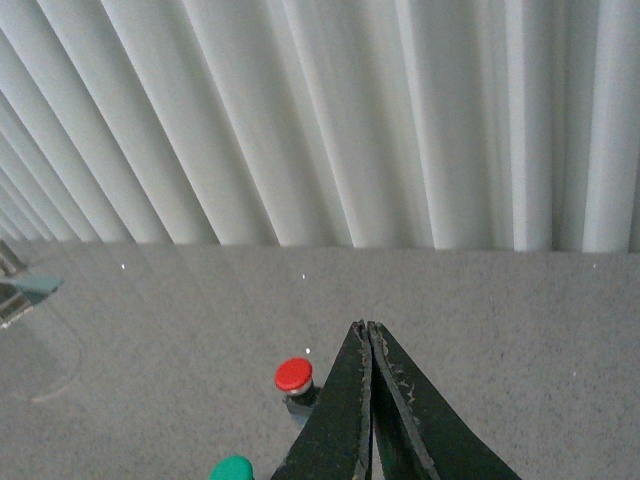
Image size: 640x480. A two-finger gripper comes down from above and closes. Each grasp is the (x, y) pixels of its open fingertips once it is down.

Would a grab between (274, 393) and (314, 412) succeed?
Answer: Yes

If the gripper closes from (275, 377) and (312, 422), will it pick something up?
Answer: Yes

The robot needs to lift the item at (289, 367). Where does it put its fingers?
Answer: [[274, 407], [328, 377]]

